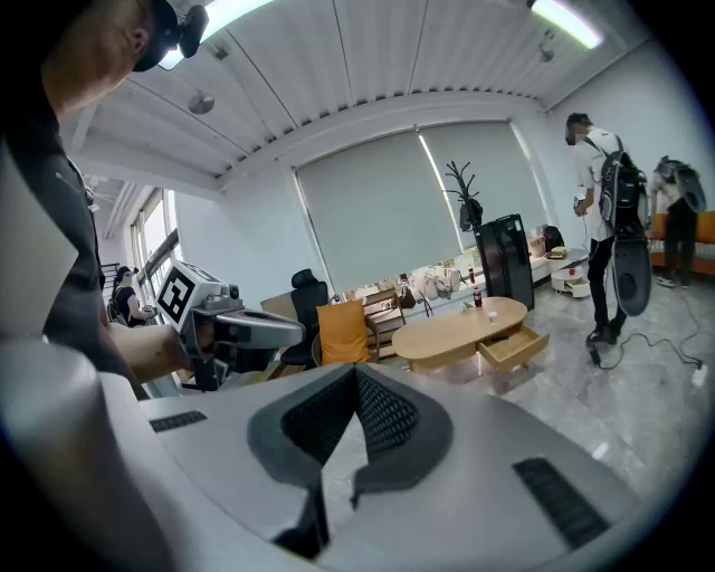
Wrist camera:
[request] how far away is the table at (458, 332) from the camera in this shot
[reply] About 0.98 metres
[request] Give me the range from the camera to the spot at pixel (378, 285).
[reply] About 2.20 metres
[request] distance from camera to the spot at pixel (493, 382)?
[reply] About 0.91 metres
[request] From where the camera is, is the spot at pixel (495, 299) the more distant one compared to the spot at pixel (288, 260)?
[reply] No
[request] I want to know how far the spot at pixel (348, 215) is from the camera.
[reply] About 2.02 metres
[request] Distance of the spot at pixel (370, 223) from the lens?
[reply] About 2.01 metres
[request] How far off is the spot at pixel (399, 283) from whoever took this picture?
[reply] About 2.12 metres
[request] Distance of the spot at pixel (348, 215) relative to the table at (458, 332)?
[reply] About 1.75 metres
